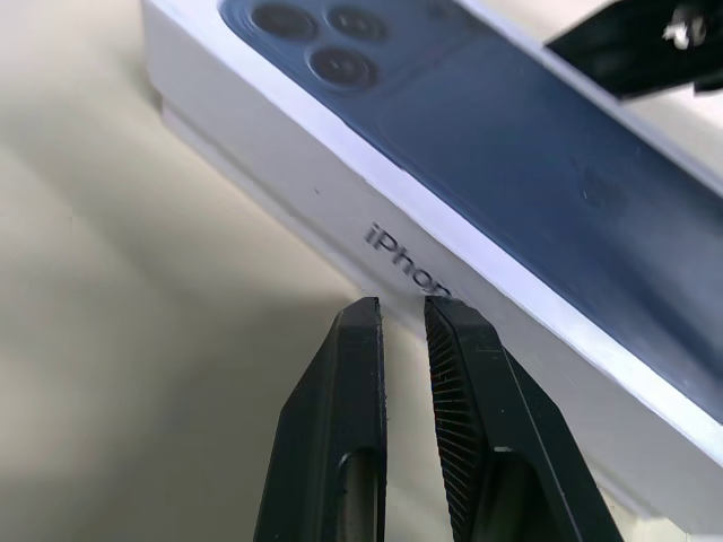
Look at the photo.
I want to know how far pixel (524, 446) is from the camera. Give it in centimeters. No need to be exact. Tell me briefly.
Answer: The z-distance from the camera to pixel (524, 446) is 6 cm.
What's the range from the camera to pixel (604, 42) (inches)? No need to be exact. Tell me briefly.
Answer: Pixel (604, 42) is at a depth of 6 in.
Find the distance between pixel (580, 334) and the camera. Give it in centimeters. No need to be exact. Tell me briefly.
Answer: Seen from the camera, pixel (580, 334) lies at a depth of 9 cm.
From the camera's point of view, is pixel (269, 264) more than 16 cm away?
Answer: No
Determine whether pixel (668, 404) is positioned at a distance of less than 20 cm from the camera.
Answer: Yes
